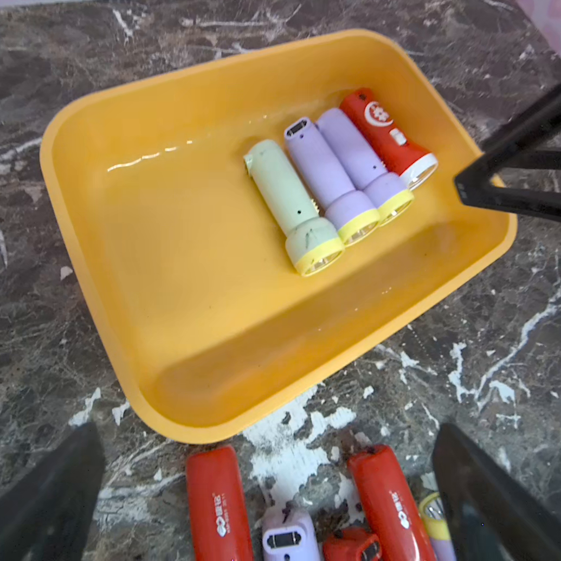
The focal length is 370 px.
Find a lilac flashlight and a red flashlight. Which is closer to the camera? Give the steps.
Lilac flashlight: at (384, 187), depth ≈ 33.8 cm
Red flashlight: at (388, 503), depth ≈ 24.8 cm
Depths: 24.8 < 33.8
Closer to the camera: red flashlight
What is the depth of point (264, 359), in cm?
29.6
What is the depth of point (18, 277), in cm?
28.6
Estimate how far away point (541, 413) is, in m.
0.34
